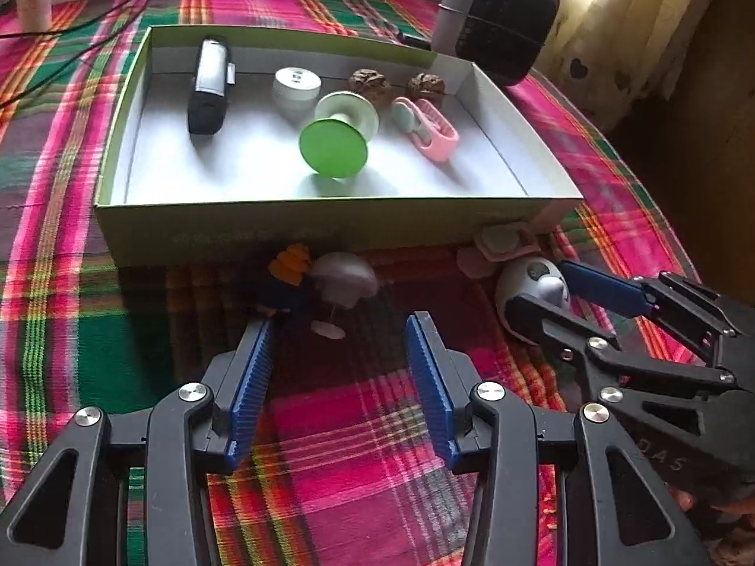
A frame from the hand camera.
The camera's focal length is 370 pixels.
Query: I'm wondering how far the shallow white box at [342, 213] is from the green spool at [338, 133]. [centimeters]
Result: It comes to 5.4 centimeters.
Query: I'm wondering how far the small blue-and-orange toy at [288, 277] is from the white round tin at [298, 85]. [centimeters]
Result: It comes to 11.9 centimeters.
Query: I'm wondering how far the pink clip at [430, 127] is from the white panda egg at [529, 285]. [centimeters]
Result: It comes to 10.8 centimeters.
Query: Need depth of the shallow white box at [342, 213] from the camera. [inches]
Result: Around 5.1 inches.
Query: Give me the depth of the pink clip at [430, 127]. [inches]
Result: The depth is 8.2 inches.
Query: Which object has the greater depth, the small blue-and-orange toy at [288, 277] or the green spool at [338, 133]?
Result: The green spool lies farther out.
